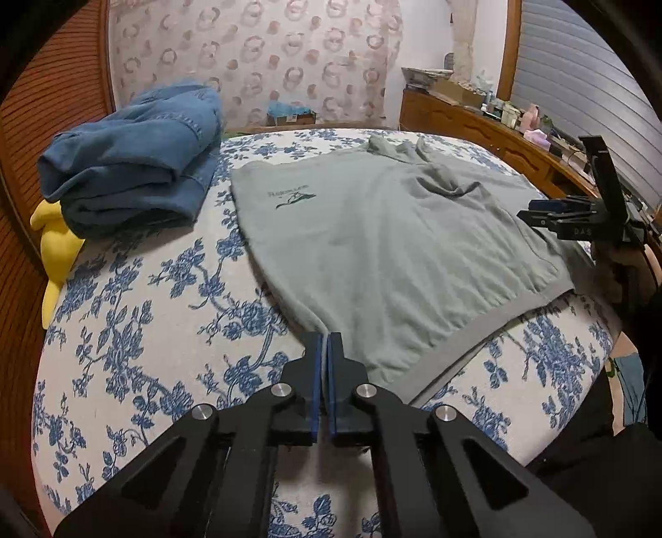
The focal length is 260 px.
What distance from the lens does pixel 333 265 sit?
161 millimetres

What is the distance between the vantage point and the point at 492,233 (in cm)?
19.9

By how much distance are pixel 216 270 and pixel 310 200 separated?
100 millimetres

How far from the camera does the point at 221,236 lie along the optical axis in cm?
18.1

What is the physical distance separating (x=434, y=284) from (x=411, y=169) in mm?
162

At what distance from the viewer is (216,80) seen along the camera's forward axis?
1307 millimetres

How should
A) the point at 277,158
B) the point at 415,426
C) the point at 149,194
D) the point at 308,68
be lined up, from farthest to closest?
the point at 308,68 > the point at 277,158 > the point at 149,194 > the point at 415,426

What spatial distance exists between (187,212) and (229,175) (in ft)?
0.31

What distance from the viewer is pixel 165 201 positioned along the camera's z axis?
0.16m

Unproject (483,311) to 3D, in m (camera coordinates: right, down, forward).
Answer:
(0.103, 0.021, 0.142)

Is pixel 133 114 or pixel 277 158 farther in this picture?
pixel 277 158

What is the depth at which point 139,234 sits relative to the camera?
18.2 cm

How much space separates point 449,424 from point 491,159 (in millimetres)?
517

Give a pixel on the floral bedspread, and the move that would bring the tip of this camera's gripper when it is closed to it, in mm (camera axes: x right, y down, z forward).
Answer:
[145,311], offset (-113, -14, 3)

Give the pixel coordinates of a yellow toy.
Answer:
(56,244)

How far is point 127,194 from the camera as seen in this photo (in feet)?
0.47

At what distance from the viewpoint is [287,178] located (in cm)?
23.2

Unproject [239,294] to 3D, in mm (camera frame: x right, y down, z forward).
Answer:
(-50, 9, 147)

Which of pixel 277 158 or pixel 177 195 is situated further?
pixel 277 158
